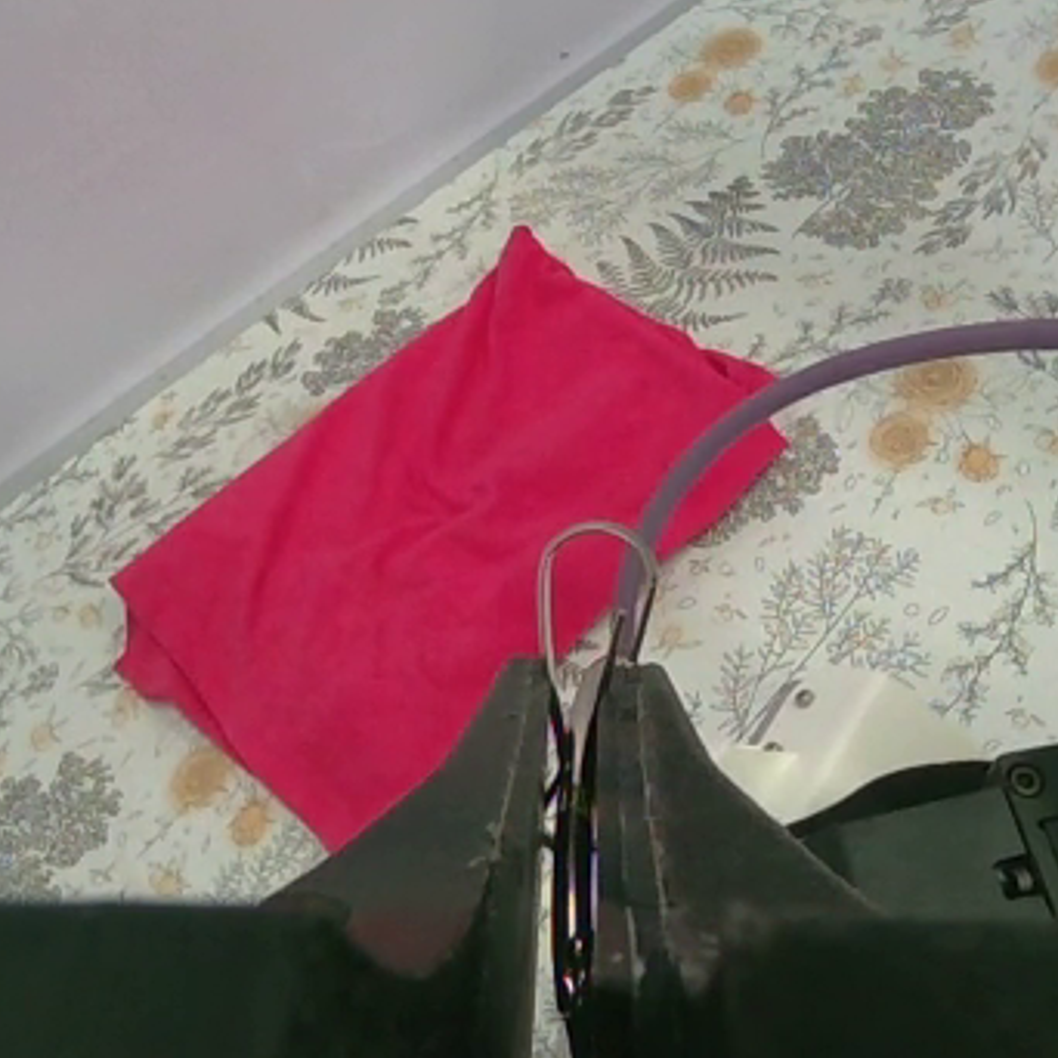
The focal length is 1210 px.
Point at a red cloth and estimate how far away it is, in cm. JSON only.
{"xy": [335, 607], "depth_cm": 57.8}
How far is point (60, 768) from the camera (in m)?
0.59
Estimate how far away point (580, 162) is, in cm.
74.2
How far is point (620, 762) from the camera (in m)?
0.11
